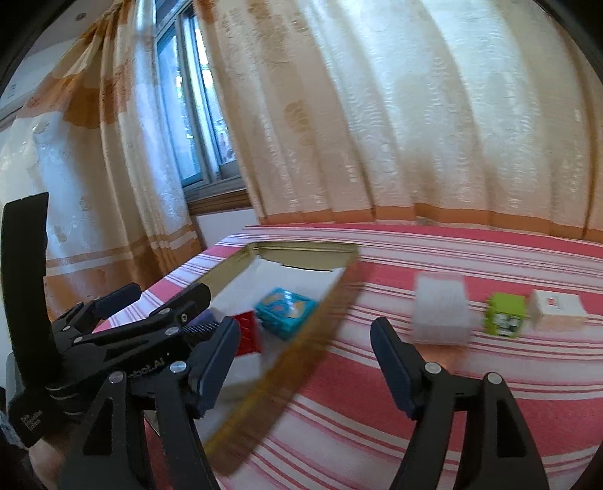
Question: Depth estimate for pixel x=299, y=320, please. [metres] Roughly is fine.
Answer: 0.21 metres

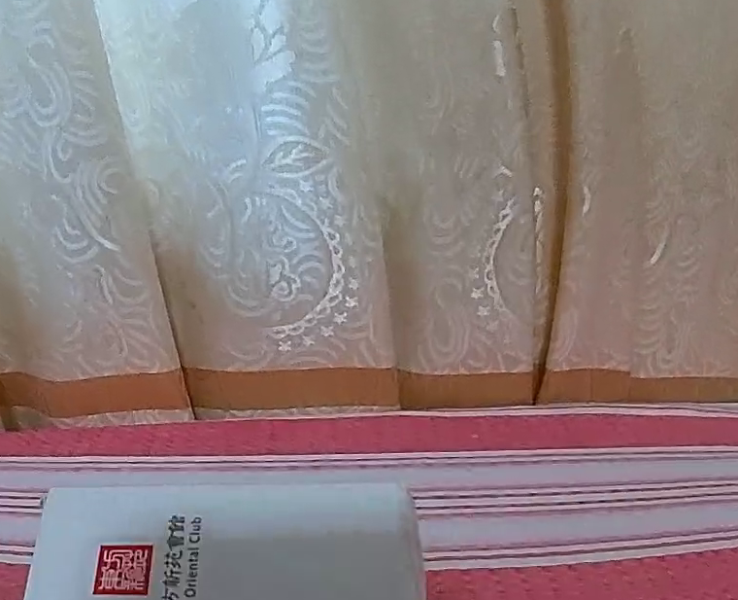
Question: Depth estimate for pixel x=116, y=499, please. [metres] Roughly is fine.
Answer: 0.11 metres

